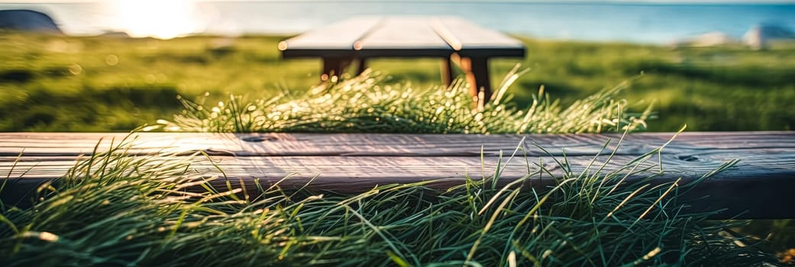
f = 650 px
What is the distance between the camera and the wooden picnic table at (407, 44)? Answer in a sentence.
Seen from the camera, the wooden picnic table at (407, 44) lies at a depth of 1896 mm.
